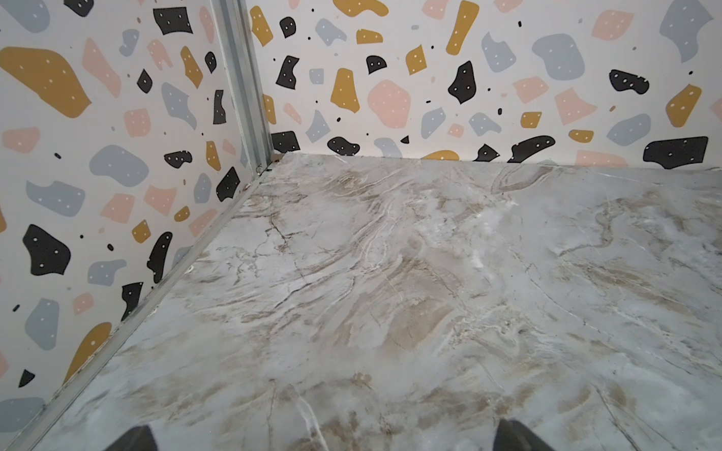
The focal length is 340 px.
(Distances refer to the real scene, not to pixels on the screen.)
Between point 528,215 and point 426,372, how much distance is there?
0.675 ft

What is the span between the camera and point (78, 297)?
28.1cm

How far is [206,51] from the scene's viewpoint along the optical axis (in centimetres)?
42.4

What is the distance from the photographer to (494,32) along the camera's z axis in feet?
1.380

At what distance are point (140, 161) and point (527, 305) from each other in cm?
37.8

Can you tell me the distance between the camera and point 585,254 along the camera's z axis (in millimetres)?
312

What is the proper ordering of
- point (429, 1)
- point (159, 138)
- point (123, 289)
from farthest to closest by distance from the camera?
point (429, 1)
point (159, 138)
point (123, 289)

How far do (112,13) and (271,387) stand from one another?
0.337m

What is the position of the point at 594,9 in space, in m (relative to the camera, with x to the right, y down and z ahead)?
(0.237, -0.205, 0.396)

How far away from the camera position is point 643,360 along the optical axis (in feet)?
0.754

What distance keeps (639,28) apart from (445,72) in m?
0.189

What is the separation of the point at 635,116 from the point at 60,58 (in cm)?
58.0

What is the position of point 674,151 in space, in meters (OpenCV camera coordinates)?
(0.363, -0.078, 0.448)

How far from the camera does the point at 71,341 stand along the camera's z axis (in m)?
0.275

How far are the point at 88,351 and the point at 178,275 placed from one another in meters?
0.101

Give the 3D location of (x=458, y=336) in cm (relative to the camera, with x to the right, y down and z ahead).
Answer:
(6.8, 7.5, 24.6)

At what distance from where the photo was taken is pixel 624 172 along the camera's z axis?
1.382ft

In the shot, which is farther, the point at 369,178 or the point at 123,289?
the point at 369,178

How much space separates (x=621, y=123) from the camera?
44.3 centimetres

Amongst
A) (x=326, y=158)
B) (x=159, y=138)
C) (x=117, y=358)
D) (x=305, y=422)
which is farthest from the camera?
(x=326, y=158)

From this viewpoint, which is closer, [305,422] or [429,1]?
[305,422]

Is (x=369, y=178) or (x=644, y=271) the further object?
(x=369, y=178)

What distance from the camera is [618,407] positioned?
20.6 centimetres
